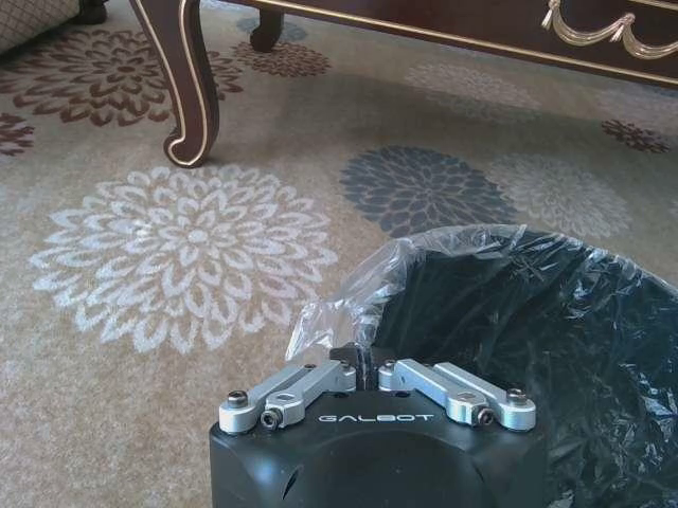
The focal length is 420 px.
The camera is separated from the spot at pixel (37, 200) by 68 cm.
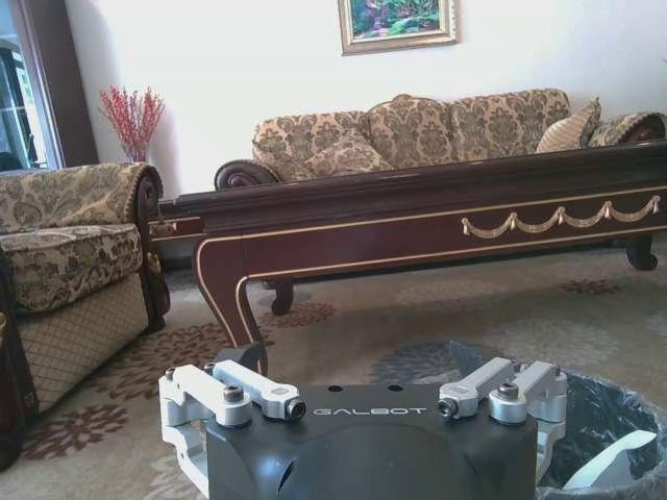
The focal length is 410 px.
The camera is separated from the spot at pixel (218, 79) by 280 cm.
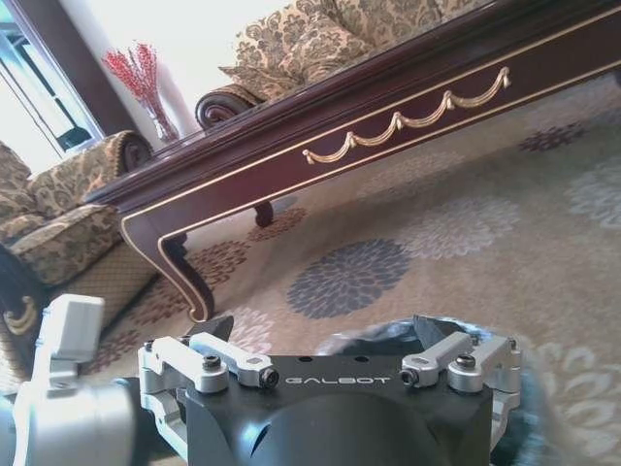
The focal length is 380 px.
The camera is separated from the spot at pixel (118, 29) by 285 cm.
